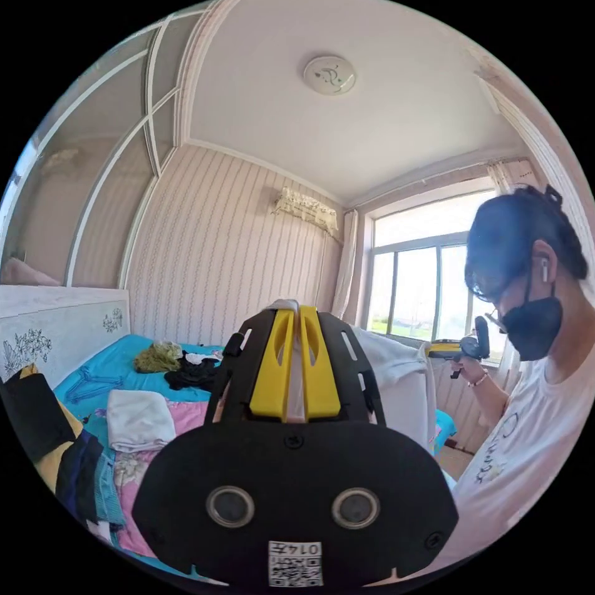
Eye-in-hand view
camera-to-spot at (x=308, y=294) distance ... 2.47 metres.
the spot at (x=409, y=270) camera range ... 1.98 metres.
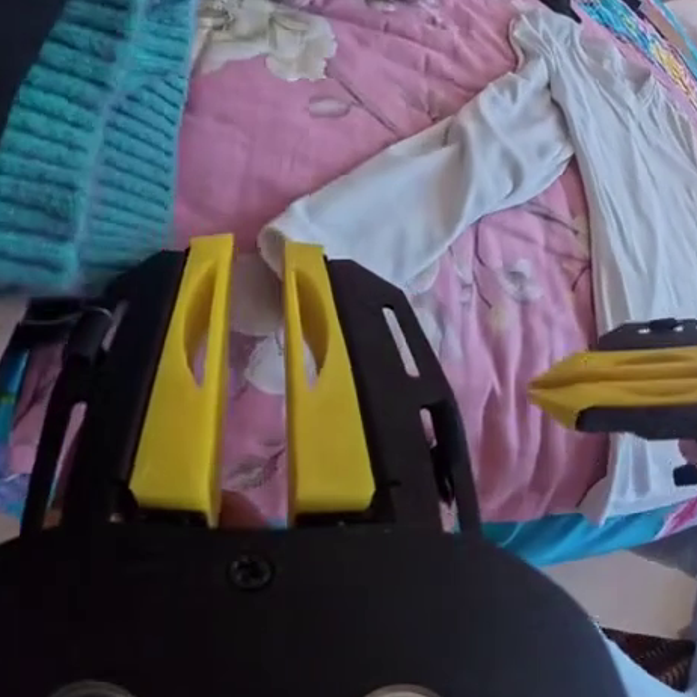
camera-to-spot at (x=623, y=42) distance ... 0.68 metres.
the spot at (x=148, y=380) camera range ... 0.08 metres.
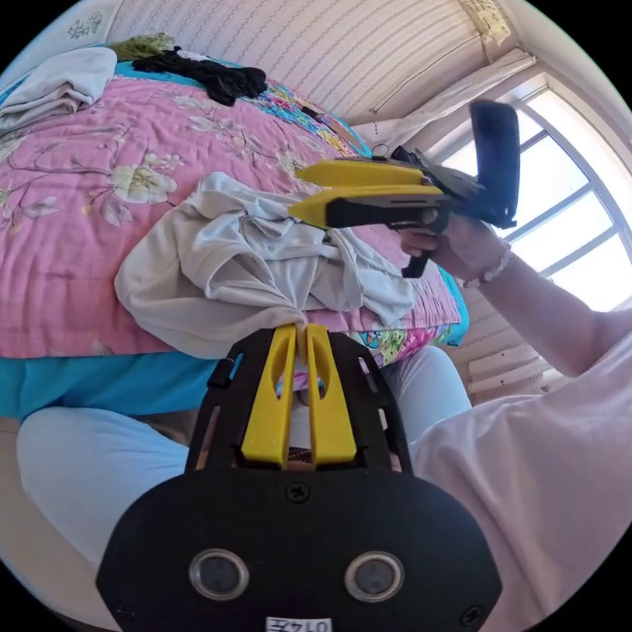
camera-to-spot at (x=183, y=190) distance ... 0.24 metres.
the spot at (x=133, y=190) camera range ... 0.19 metres.
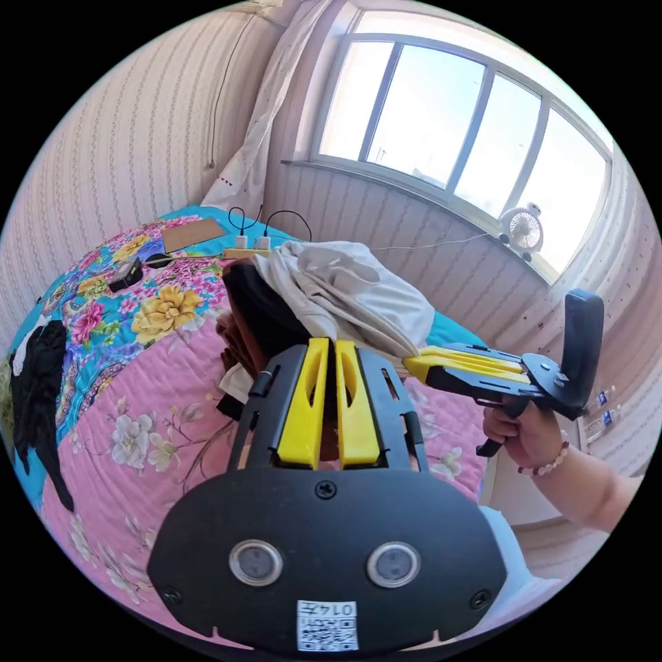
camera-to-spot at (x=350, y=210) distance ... 1.10 metres.
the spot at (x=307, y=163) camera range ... 1.01 metres.
